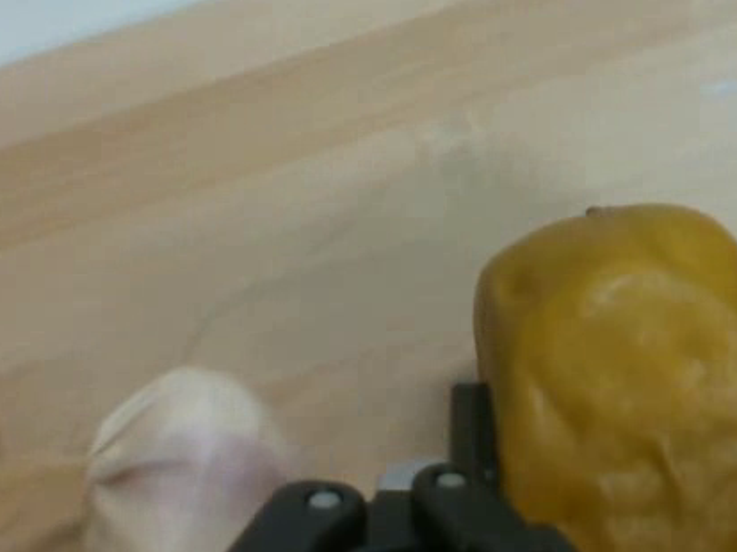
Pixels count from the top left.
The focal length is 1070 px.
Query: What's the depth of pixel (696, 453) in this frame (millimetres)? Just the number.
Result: 144
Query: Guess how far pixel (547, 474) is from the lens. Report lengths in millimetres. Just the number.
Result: 148
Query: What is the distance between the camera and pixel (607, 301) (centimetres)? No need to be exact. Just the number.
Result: 15
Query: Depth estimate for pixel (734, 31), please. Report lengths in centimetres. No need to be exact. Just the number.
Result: 28
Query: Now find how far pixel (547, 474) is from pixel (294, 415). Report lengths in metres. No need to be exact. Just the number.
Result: 0.13
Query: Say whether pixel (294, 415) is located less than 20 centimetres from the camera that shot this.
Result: No.
